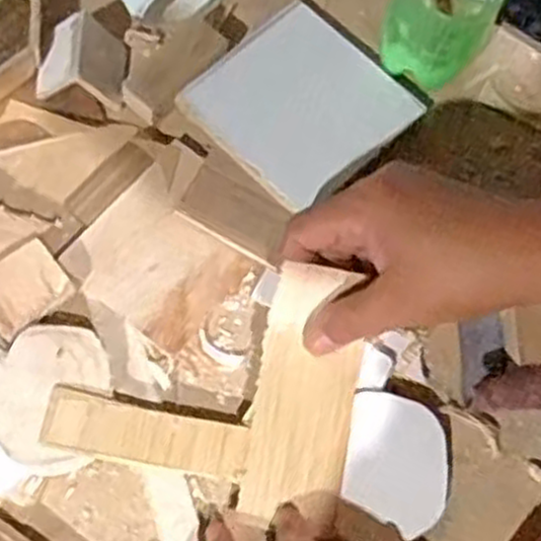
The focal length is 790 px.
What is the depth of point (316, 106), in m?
0.443
